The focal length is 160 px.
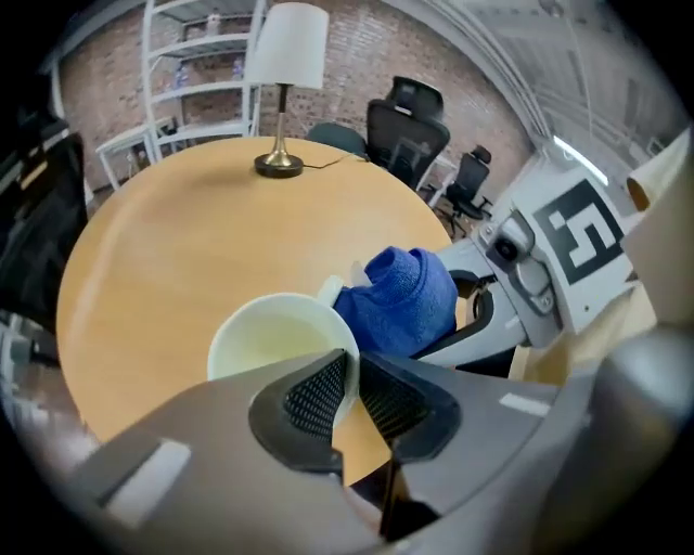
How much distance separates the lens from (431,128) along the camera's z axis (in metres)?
0.596

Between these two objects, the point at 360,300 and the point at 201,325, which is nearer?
the point at 360,300

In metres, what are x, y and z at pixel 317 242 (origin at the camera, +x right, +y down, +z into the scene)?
(-0.053, -0.049, 0.262)

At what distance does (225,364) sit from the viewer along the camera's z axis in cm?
9.5

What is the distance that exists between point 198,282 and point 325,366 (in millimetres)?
202

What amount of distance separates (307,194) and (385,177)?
357mm

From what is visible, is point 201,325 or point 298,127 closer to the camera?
point 201,325

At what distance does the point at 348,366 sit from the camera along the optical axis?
0.107 meters

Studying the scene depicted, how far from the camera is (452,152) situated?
2.186 metres

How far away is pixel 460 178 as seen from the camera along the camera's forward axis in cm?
186.7

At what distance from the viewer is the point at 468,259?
0.115 meters

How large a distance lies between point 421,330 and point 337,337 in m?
0.058

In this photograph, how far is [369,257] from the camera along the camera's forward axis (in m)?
0.276

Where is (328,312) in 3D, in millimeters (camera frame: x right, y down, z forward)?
(-15, 28, 109)

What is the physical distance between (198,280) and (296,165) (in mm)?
353

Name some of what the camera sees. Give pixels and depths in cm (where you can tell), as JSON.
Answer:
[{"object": "cloth", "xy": [401, 304], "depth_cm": 9.5}, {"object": "mug", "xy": [285, 340]}]

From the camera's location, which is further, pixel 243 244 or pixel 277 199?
pixel 277 199

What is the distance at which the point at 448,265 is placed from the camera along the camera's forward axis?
4.86 inches
